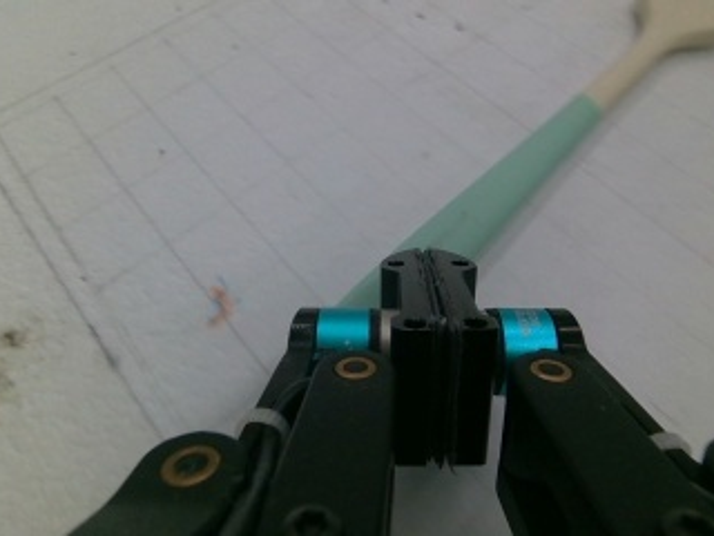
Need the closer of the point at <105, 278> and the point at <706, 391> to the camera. The closer one is the point at <706, 391>.
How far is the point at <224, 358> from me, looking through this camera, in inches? Around 4 inches.
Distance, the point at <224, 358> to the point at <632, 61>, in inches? Approximately 6 inches.
